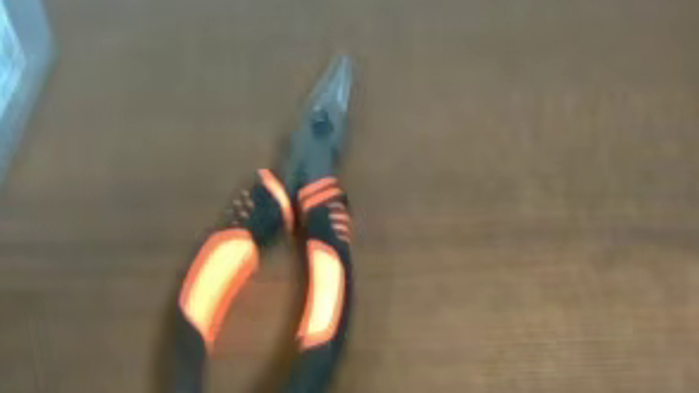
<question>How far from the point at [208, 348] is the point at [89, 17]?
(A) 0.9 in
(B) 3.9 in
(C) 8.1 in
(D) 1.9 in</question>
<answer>C</answer>
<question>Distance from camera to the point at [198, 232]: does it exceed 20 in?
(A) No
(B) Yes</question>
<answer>A</answer>
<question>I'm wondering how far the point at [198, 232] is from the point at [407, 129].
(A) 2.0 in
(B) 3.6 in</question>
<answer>B</answer>
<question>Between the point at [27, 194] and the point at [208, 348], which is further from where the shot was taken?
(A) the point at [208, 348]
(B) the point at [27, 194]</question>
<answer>B</answer>
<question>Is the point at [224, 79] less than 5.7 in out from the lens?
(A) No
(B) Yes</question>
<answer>A</answer>
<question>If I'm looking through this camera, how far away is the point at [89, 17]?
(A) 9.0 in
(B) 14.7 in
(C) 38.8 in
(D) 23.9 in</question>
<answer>B</answer>
